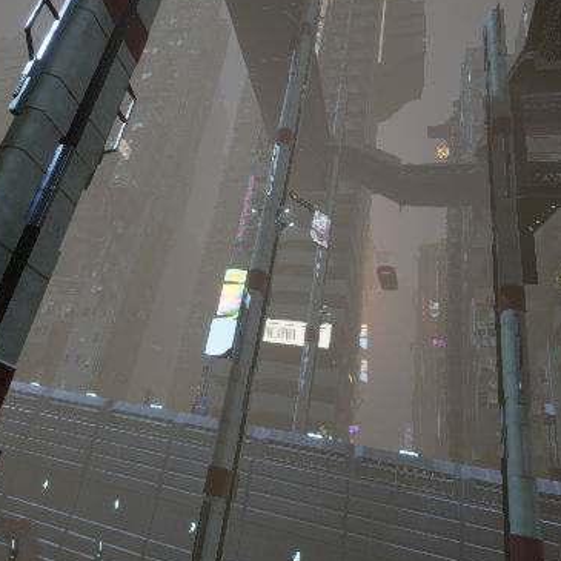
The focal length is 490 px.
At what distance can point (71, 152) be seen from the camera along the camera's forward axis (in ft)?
31.7

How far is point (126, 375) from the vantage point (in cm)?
6184

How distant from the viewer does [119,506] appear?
108 feet

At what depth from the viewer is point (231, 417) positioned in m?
21.1

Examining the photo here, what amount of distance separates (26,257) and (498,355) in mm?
18923

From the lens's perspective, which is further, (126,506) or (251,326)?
(126,506)

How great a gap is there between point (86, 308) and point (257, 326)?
41119mm

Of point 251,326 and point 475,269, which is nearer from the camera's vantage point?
point 251,326

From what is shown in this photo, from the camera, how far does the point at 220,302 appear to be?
24486 mm

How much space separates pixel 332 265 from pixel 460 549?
90.0ft

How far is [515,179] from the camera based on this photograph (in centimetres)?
2396

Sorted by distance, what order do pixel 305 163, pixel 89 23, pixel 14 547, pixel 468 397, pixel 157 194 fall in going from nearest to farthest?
pixel 89 23 → pixel 14 547 → pixel 468 397 → pixel 305 163 → pixel 157 194

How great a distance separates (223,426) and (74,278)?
152 feet

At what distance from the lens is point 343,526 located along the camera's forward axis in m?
30.4

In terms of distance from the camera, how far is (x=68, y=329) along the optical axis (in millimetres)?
60350

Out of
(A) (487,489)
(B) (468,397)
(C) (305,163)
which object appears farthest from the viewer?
(C) (305,163)

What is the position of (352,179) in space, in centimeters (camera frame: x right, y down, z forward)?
(708, -1067, 5241)

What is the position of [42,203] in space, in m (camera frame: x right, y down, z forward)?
(-4.64, -1.49, 8.85)

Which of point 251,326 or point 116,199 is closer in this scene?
point 251,326

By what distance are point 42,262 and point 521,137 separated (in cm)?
2467

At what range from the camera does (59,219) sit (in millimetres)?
9358

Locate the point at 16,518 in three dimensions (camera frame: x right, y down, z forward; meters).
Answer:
(-17.92, 16.06, 31.77)

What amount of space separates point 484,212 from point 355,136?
57.1 feet
